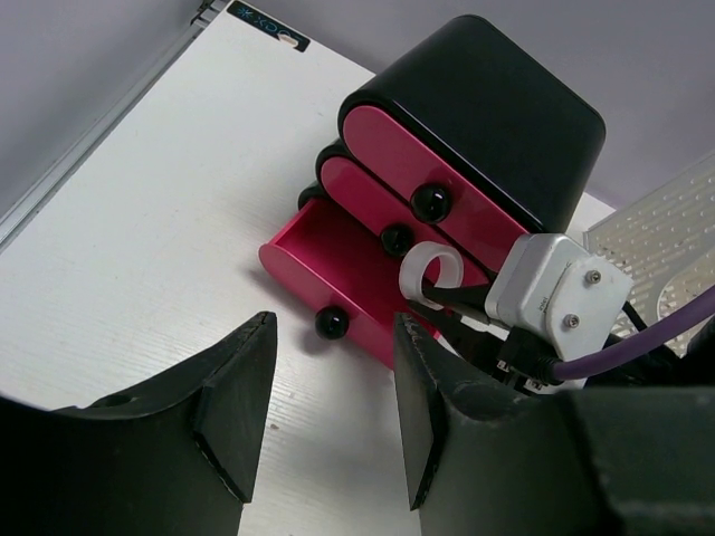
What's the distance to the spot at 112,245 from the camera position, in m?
The depth is 0.376 m.

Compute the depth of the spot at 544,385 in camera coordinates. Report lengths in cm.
About 21.9 cm.

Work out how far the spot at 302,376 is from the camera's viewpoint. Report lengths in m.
It's about 0.384 m away.

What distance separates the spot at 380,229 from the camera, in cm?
I'd say 38.9 cm.

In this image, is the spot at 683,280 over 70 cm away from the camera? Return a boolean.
false

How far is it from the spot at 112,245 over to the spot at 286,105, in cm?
About 26.7 cm, straight-line.

